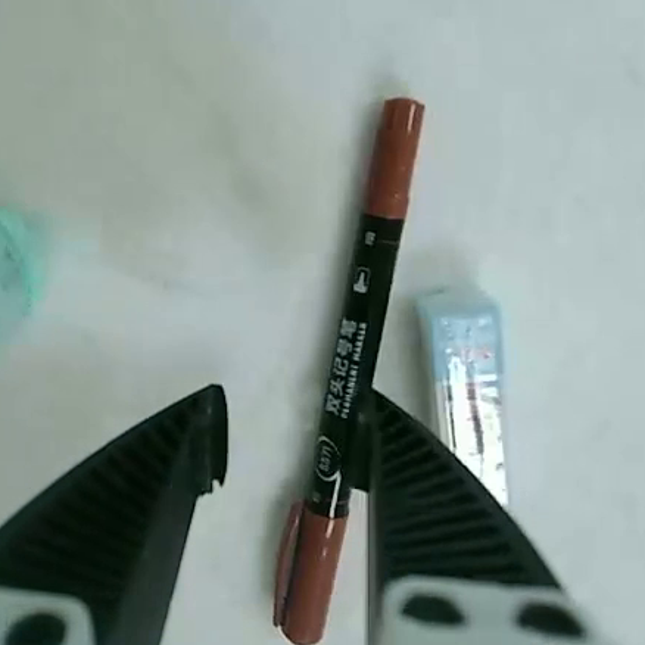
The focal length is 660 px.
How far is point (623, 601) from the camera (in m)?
0.182
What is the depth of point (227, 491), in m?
0.167
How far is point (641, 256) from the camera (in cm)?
15.1
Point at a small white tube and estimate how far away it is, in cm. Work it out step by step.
Location: (463, 390)
Edges: (432, 400), (501, 394)
Apparent span = √((501 − 432)² + (400 − 394)²) = 69 px
True span ≈ 1.6 cm
Distance = focal length × true span ÷ apparent span = 660 × 1.6 ÷ 69 = 15.3 cm
